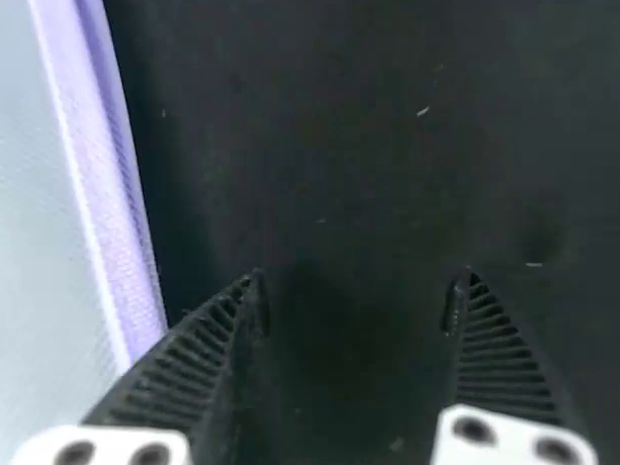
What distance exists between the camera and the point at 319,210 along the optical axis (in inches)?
5.59

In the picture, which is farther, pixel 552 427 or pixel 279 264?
pixel 279 264

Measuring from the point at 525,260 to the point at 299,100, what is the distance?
0.084 meters

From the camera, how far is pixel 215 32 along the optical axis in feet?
0.431

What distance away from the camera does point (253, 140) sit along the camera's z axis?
0.138m

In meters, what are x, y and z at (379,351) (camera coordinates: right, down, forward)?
(0.023, 0.039, 0.152)

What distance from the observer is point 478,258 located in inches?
5.65

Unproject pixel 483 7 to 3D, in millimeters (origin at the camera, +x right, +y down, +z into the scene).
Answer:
(48, -62, 127)

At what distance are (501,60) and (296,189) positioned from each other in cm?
6.9

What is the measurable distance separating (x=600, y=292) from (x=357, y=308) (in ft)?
0.245

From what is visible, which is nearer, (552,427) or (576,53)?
(552,427)

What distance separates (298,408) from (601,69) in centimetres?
14.0

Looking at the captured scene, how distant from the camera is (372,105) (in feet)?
0.439

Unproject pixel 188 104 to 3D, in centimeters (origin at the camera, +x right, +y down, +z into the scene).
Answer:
(-3.6, -3.8, 13.7)

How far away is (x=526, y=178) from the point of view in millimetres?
137

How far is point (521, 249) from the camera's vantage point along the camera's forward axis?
0.466 feet

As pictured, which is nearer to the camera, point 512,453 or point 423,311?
point 512,453

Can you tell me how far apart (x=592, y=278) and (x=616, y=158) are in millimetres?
37

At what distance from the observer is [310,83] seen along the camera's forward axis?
0.133 meters

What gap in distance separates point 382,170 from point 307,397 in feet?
0.265

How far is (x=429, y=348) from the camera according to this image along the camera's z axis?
15.1cm
